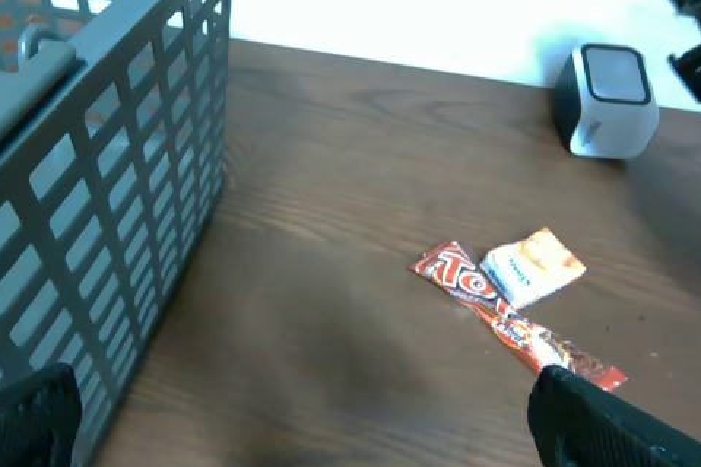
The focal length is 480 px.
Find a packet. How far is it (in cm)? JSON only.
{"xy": [529, 266], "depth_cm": 40.5}
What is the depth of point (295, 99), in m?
0.60
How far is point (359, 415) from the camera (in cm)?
35.0
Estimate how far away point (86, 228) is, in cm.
21.9
